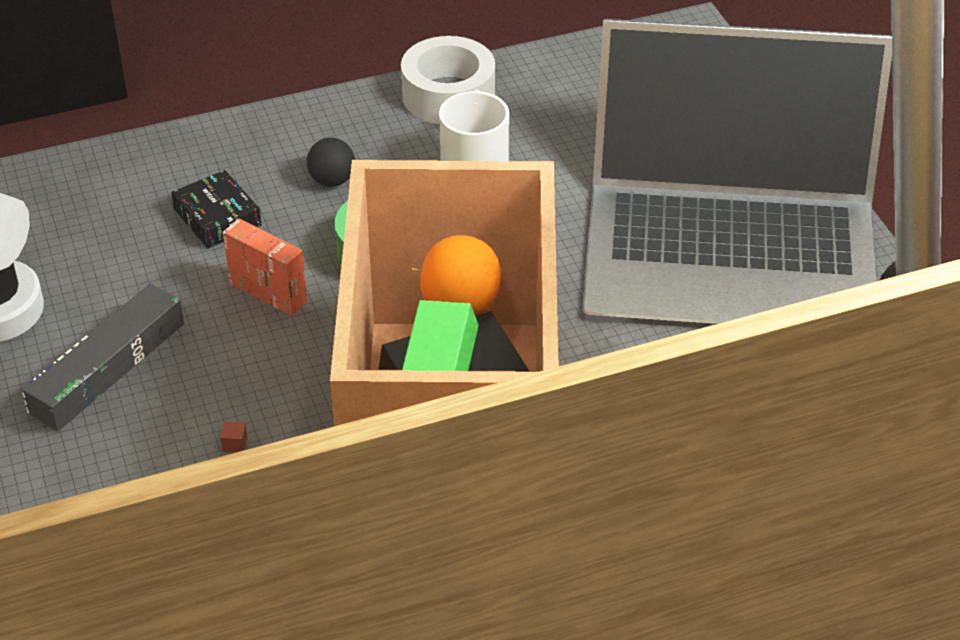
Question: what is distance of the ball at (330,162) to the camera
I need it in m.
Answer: Depth: 2.06 meters.

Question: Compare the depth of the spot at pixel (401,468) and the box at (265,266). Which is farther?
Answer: It would be the box at (265,266).

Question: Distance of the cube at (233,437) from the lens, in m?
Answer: It's 1.80 meters away.

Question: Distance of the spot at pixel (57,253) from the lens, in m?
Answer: It's roughly 2.02 meters from the lens.

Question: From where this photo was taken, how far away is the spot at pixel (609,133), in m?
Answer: Depth: 2.05 meters.

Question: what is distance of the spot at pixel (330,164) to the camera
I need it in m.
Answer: It's roughly 2.06 meters from the lens.

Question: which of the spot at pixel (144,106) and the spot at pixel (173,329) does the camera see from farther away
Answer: The spot at pixel (144,106) is farther.

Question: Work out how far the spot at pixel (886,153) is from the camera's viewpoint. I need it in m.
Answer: Roughly 3.58 meters from the viewpoint.

